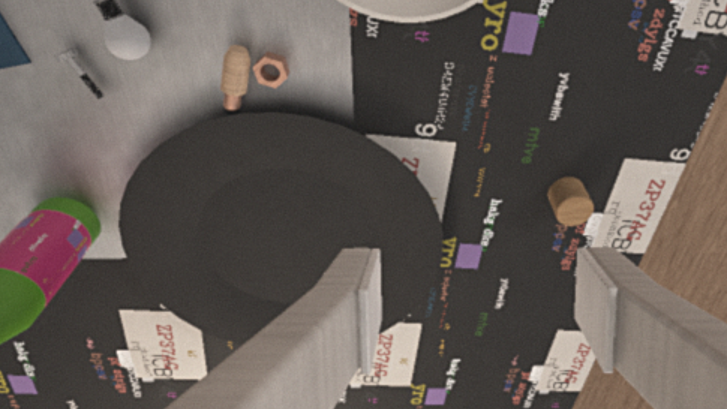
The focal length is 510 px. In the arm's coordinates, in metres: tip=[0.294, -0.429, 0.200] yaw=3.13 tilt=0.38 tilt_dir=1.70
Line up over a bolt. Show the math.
Bolt: at (78, 71)
Where the gripper would land: (430, 4)
Error right in the picture ≈ -0.226 m
Error up in the picture ≈ -0.037 m
Picture right, in the arm's axes = (cos(yaw), sin(yaw)) = (cos(3.13), sin(3.13)) = (-1.000, 0.012)
Picture up, in the arm's axes = (-sin(yaw), cos(yaw)) = (-0.012, -1.000)
Move = error right × picture right + error up × picture up = -0.226 × (-1.000, 0.012) + (-0.037) × (-0.012, -1.000) = (0.226, 0.034) m
New position = tip + move = (0.294, -0.429) + (0.226, 0.034) = (0.520, -0.395) m
Length of the move = √(0.226² + 0.034²) = 0.229 m
Lined up before moving (within 0.02 m)? 0.229 ≥ 0.02, so no
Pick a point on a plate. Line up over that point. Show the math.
Plate: at (273, 220)
Where the gripper would land: (430, 4)
Error right in the picture ≈ -0.125 m
Error up in the picture ≈ -0.167 m
Picture right, in the arm's axes = (cos(yaw), sin(yaw)) = (cos(3.13), sin(3.13)) = (-1.000, 0.012)
Picture up, in the arm's axes = (-sin(yaw), cos(yaw)) = (-0.012, -1.000)
Move = error right × picture right + error up × picture up = -0.125 × (-1.000, 0.012) + (-0.167) × (-0.012, -1.000) = (0.127, 0.166) m
New position = tip + move = (0.294, -0.429) + (0.127, 0.166) = (0.421, -0.263) m
Length of the move = √(0.127² + 0.166²) = 0.209 m
Lined up before moving (within 0.02 m)? 0.209 ≥ 0.02, so no
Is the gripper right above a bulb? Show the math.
Bulb: at (122, 30)
Where the gripper would land: (430, 4)
Error right in the picture ≈ -0.184 m
Error up in the picture ≈ -0.006 m
Picture right, in the arm's axes = (cos(yaw), sin(yaw)) = (cos(3.13), sin(3.13)) = (-1.000, 0.012)
Picture up, in the arm's axes = (-sin(yaw), cos(yaw)) = (-0.012, -1.000)
Move = error right × picture right + error up × picture up = -0.184 × (-1.000, 0.012) + (-0.006) × (-0.012, -1.000) = (0.184, 0.004) m
New position = tip + move = (0.294, -0.429) + (0.184, 0.004) = (0.478, -0.425) m
Length of the move = √(0.184² + 0.004²) = 0.184 m
Lined up (within 0.02 m)? 0.184 ≥ 0.02, so no
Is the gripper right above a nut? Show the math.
Nut: at (267, 77)
Where the gripper would land: (430, 4)
Error right in the picture ≈ -0.108 m
Error up in the picture ≈ -0.045 m
Picture right, in the arm's axes = (cos(yaw), sin(yaw)) = (cos(3.13), sin(3.13)) = (-1.000, 0.012)
Picture up, in the arm's axes = (-sin(yaw), cos(yaw)) = (-0.012, -1.000)
Move = error right × picture right + error up × picture up = -0.108 × (-1.000, 0.012) + (-0.045) × (-0.012, -1.000) = (0.109, 0.044) m
New position = tip + move = (0.294, -0.429) + (0.109, 0.044) = (0.403, -0.385) m
Length of the move = √(0.109² + 0.044²) = 0.118 m
Lined up (within 0.02 m)? 0.118 ≥ 0.02, so no
